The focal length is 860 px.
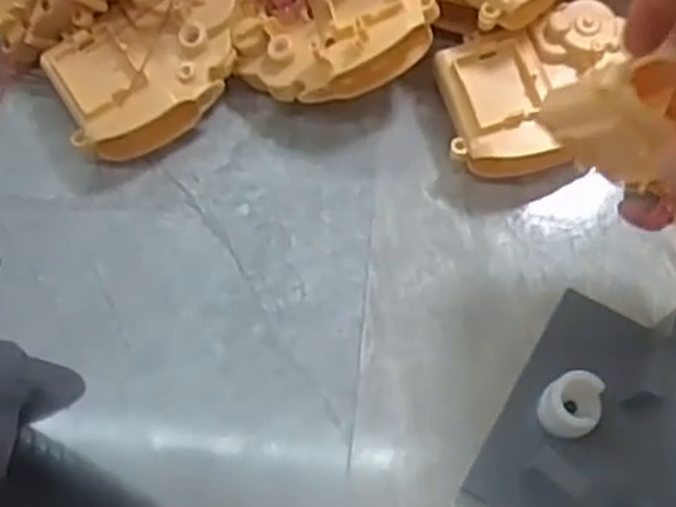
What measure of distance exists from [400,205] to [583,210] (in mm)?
91

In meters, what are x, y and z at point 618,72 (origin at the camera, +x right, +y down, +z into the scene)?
(0.096, -0.061, 0.300)

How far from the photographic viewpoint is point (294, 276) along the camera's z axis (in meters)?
0.421

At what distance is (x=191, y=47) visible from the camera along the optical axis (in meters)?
0.432

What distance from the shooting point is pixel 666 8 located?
0.293 metres

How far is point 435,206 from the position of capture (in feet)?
1.426

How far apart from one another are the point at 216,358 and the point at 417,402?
9.7 centimetres

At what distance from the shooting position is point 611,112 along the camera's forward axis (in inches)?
12.08

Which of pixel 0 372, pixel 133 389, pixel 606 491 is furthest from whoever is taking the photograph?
pixel 133 389

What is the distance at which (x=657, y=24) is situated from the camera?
29.8 centimetres

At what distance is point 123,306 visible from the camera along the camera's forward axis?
16.55 inches

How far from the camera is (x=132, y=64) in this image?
0.425 meters

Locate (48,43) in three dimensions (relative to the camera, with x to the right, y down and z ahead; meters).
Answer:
(-0.144, -0.103, 0.446)

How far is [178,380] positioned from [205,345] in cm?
2.1

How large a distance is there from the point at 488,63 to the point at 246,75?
0.392 ft

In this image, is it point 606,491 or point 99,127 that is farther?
point 99,127

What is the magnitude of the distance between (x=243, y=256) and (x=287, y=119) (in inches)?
3.09

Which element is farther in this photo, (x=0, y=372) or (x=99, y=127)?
(x=99, y=127)

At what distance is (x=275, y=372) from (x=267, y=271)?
0.050m

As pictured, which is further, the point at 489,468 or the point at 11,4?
the point at 11,4

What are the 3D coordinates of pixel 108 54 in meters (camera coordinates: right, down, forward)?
(-0.112, -0.096, 0.439)

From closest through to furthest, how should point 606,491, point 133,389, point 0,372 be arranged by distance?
1. point 0,372
2. point 606,491
3. point 133,389

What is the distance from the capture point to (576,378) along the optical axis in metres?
0.363
